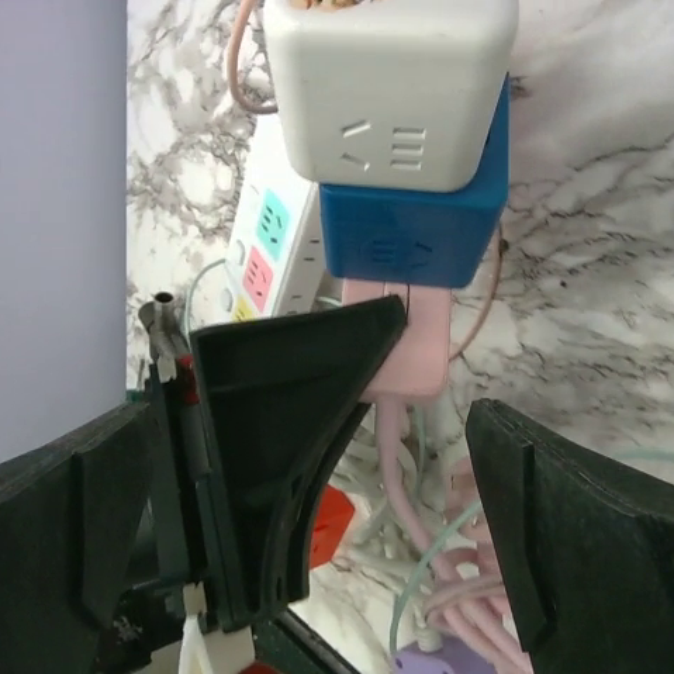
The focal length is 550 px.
<question>If a sideways scanning beam hits the white plug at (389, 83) after the white power strip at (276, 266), is it travelling toward the right or left?</question>
<answer>right</answer>
<question>With a barrier placed midway between the white power strip and the white plug, which side of it in the image, left or right, would the arm reach to grab the white plug?</question>
<answer>right</answer>
